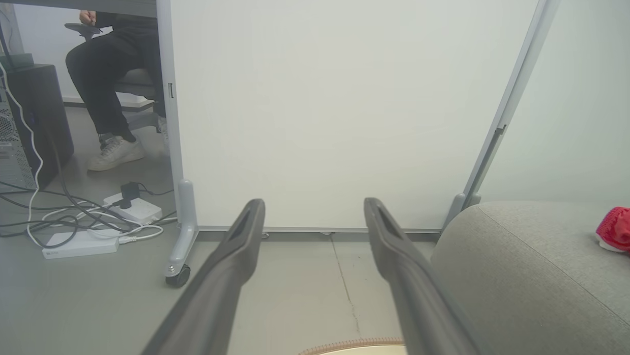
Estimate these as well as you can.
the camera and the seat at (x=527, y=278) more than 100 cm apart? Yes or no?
No.

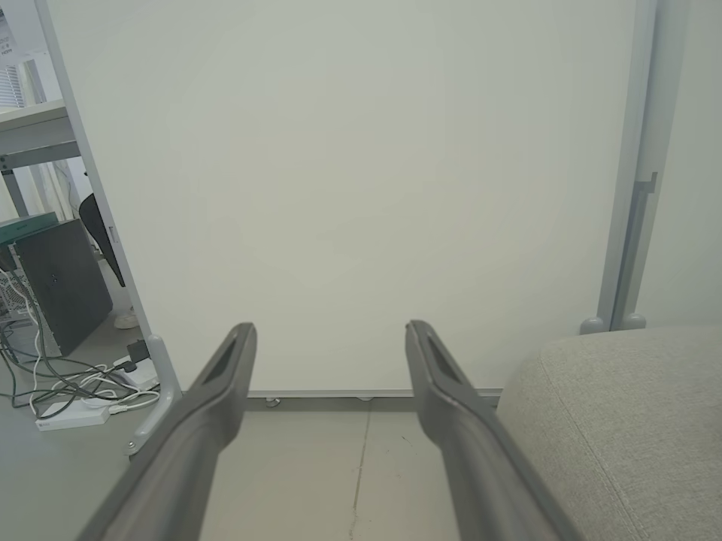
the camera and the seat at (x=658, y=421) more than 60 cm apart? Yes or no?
No.

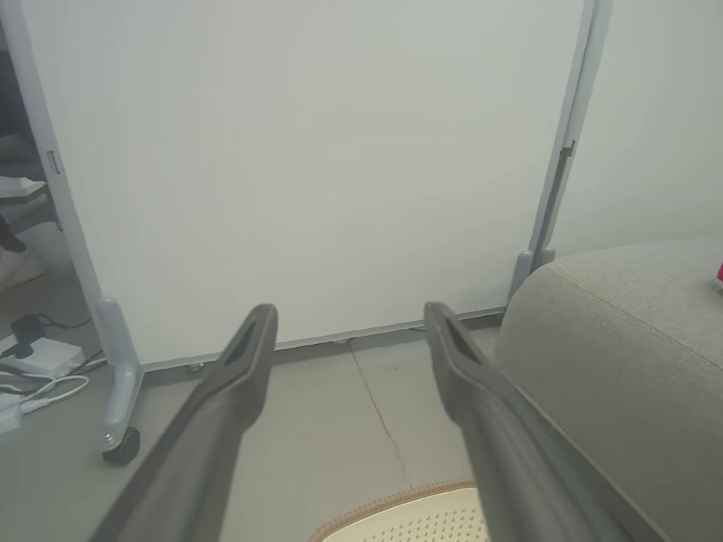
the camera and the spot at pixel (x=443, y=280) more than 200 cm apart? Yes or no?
No.

